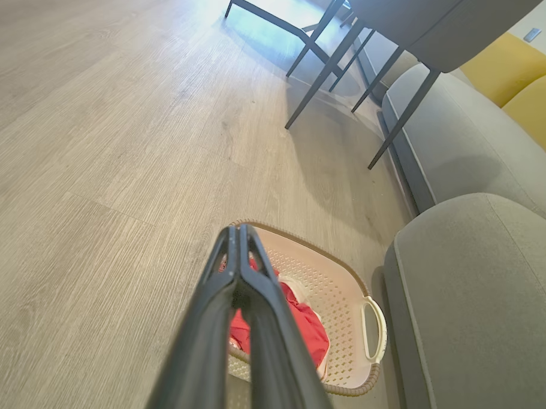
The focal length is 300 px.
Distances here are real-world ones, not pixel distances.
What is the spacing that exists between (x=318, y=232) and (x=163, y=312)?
18.80 inches

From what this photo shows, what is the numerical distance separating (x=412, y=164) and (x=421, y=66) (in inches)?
26.87

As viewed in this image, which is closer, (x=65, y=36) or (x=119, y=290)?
(x=119, y=290)

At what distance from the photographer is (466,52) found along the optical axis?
3.063 feet

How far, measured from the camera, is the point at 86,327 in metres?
0.42

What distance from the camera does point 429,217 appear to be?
0.71 m

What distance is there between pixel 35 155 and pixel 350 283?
2.277 feet

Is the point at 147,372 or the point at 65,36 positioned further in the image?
the point at 65,36

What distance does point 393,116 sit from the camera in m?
1.56

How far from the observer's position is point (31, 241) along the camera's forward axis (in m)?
0.45

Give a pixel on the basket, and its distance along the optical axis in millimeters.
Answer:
(343, 290), 573 millimeters

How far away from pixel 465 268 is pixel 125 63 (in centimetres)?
108.5

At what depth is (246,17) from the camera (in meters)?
1.76

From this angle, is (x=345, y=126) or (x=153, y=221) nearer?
(x=153, y=221)

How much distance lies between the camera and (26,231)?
0.46m

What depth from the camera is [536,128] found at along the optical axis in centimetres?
159.7

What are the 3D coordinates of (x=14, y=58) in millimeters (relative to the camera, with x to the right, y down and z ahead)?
(-700, -398, 694)

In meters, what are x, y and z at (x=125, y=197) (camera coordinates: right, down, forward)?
(-0.319, -0.016, 0.603)
